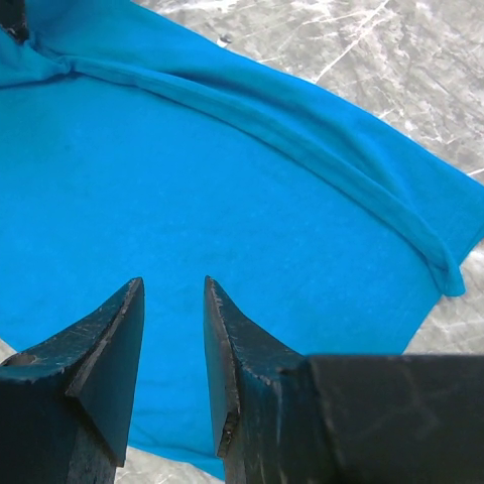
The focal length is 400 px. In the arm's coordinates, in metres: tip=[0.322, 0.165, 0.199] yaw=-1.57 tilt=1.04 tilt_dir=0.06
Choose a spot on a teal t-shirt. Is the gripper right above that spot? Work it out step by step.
Teal t-shirt: at (105, 151)
Going straight down, the gripper lands at: (205, 298)
Error right in the image ~ -0.091 m
Error up in the image ~ 0.132 m
Image right, in the arm's axes = (cos(yaw), sin(yaw)) = (cos(-1.57), sin(-1.57)) = (0.001, -1.000)
Image up, in the arm's axes = (-sin(yaw), cos(yaw)) = (1.000, 0.001)
Move = error right * image right + error up * image up = -0.091 * (0.001, -1.000) + 0.132 * (1.000, 0.001) = (0.132, 0.091) m
New position = tip + move = (0.322, 0.165) + (0.132, 0.091) = (0.454, 0.256) m
Distance to move = sqrt(0.132**2 + 0.091**2) = 0.160 m
Lined up (within 0.02 m)? 0.160 >= 0.02, so no
